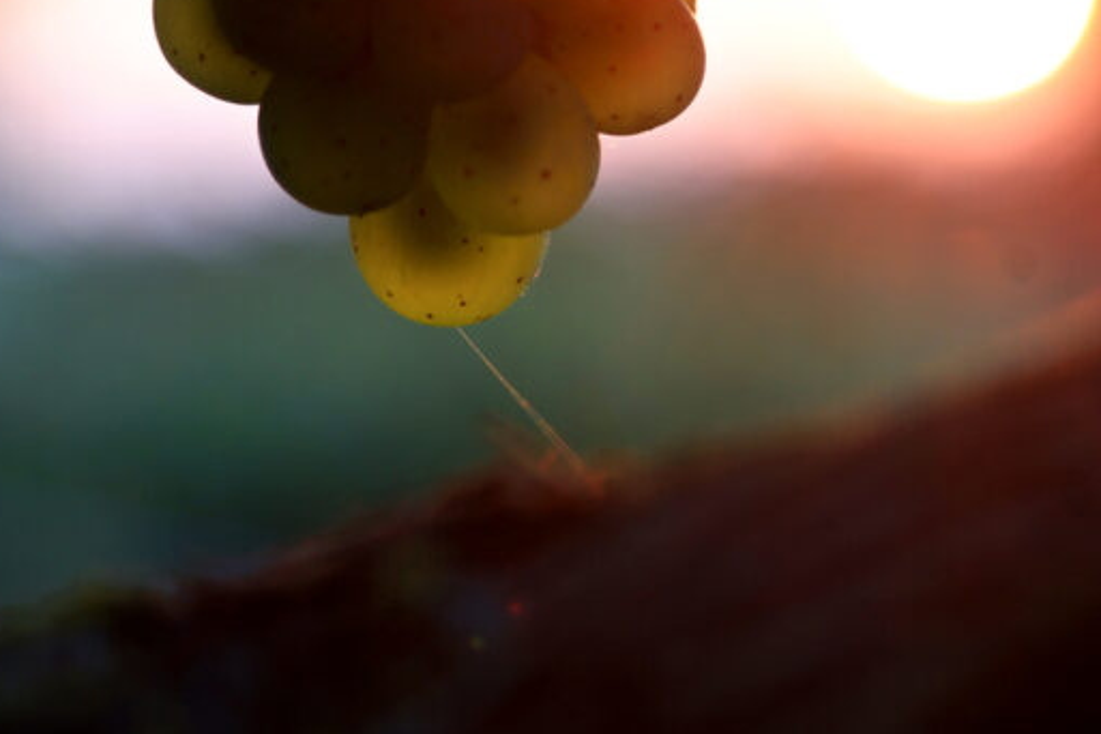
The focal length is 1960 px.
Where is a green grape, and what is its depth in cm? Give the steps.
Pixel: (441, 262)
Edge pixels: (350, 241), (531, 282)
Size in pixels = √((531 - 350)² + (282 - 241)²) = 186 px
Actual size ≈ 1.4 cm
Depth = focal length × actual size / size in pixels = 1960 × 1.4 / 186 = 14.8 cm
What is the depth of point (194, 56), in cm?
14.5
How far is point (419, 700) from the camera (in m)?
0.218
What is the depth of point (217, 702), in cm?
21.8
